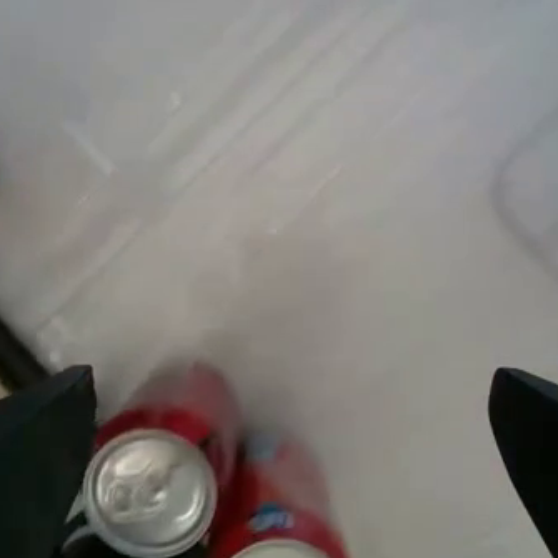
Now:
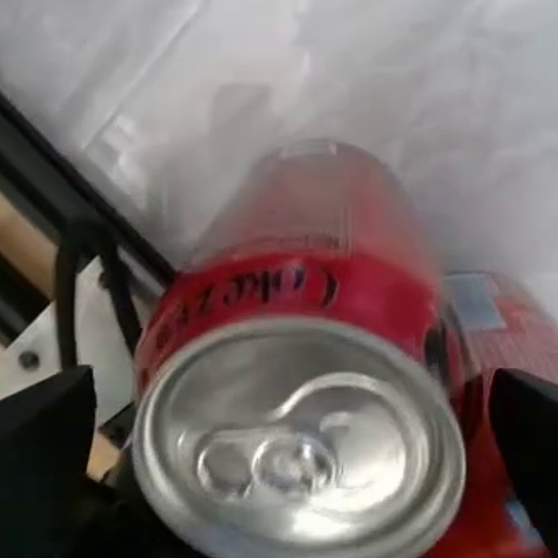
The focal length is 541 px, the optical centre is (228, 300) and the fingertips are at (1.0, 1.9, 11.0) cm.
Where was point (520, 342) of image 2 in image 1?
[282, 466]
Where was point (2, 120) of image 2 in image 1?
out of view
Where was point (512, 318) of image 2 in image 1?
[282, 455]
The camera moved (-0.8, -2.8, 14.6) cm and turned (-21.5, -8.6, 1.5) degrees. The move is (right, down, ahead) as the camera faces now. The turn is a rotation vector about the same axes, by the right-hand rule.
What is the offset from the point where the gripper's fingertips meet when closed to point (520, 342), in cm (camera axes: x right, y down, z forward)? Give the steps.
In image 1: (282, 466)
Lens distortion: small
Without the rotation = (282, 466) rotated by (21.5, 8.6, -1.5) degrees = (364, 257)
Parallax in x = 364 − 520 = -156 px
Pixels from centre = 364 − 228 = 136 px
Depth = (focal length × move right − pixels from centre × move ahead) / parallax = (541 × (-0.8) − 136 × 14.6) / (-156) = (-432.8 − 1985.6) / (-156) = -2418.4 / (-156) = 15.5 cm
Right of the camera = (x − centre x) × depth / focal length = (520 − 228) × 15.5 / 541 = 8.4 cm
Down from the camera = (y − centre y) × depth / focal length = (342 − 300) × 15.5 / 541 = 1.2 cm
Offset = (right, down, depth) − fingertips = (8.4, 1.2, 15.5) − (1.0, 1.9, 11.0) = (7.4, -0.7, 4.5) cm
If I closed now, would that point be between the fingertips? no
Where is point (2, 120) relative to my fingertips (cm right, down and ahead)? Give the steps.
In image 1: out of view, so can't triangulate
Depth ≈ 19.0 cm
Right of the camera = (x − centre x) × depth / focal length = (2 − 228) × 19.0 / 541 = -7.9 cm
Down from the camera = (y − centre y) × depth / focal length = (120 − 300) × 19.0 / 541 = -6.3 cm
Offset = (right, down, depth) − fingertips = (-7.9, -6.3, 19.0) − (1.0, 1.9, 11.0) = (-8.9, -8.2, 8.0) cm
If I closed now, would that point be between the fingertips? no
